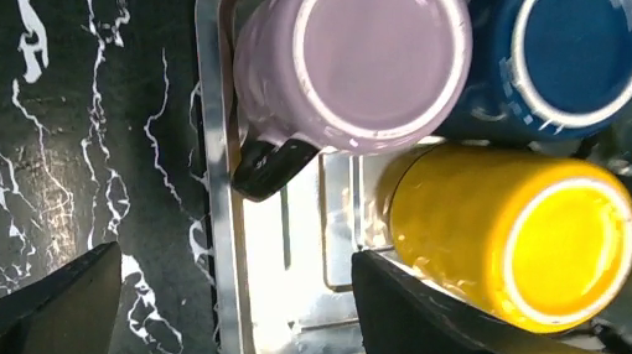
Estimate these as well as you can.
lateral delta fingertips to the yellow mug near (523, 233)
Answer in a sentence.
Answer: Measured left/right from the fingertips, the yellow mug near (523, 233) sits 0.123 meters to the right.
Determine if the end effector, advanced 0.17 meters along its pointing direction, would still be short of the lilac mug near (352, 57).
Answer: No
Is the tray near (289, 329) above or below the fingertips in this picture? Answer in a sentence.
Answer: The tray near (289, 329) appears below the fingertips in the picture.
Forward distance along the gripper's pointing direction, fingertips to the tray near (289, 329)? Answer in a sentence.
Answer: Depth-wise, along the approach, the tray lies in front of the fingers by 0.045 meters.
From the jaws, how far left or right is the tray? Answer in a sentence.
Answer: Relative to the jaws, the side-to-side position of the tray is 0.028 meters to the right.
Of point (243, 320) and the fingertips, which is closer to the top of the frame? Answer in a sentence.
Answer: The fingertips are closer to the top edge than point (243, 320).
